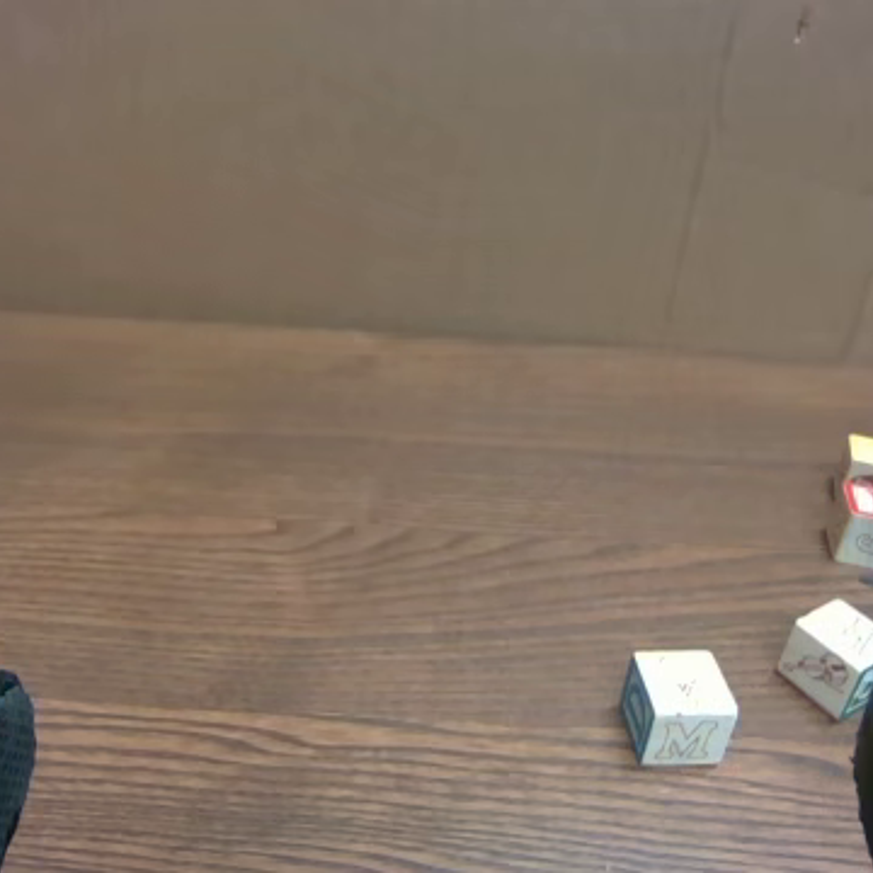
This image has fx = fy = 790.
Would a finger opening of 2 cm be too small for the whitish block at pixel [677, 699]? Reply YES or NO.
YES
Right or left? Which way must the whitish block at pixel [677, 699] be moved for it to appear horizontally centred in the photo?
left
